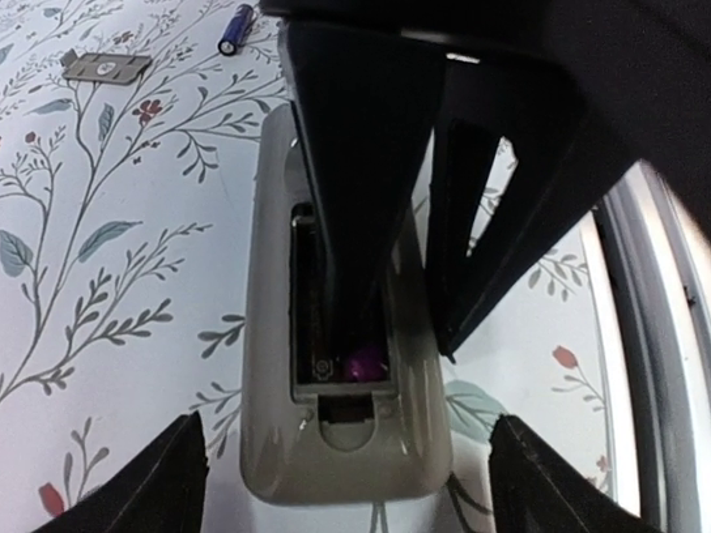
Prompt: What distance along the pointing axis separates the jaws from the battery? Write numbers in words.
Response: one hundred seventy-five millimetres

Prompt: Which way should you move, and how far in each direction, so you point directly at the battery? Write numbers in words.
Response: left by fifty-eight millimetres / up by eighty-one millimetres

